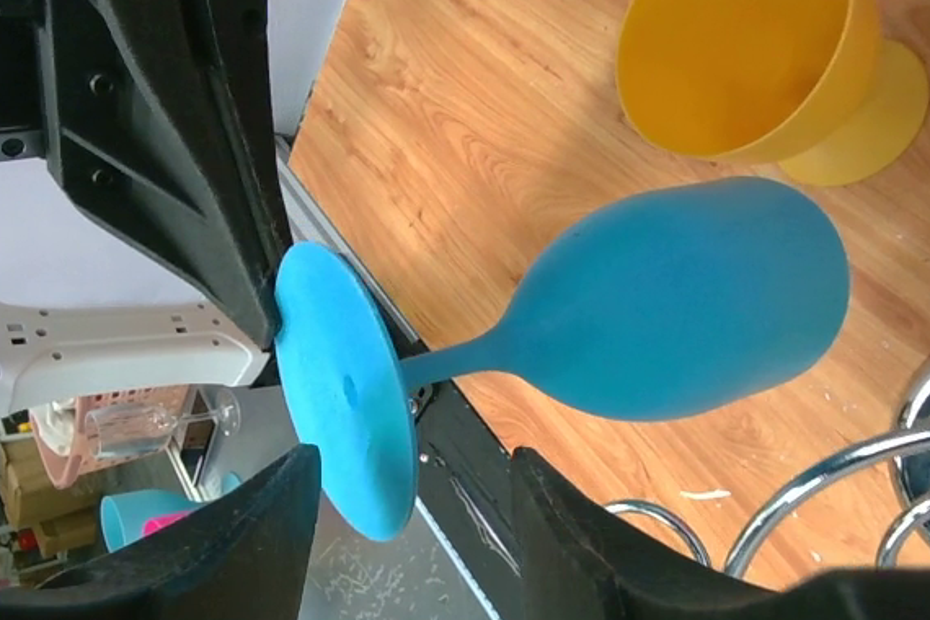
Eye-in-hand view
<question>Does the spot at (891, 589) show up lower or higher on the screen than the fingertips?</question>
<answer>Lower</answer>
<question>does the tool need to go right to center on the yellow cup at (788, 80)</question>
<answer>Yep</answer>
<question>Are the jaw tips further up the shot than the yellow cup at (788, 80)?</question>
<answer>Nope</answer>
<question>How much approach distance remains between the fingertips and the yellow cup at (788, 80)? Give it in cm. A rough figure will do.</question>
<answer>22</answer>
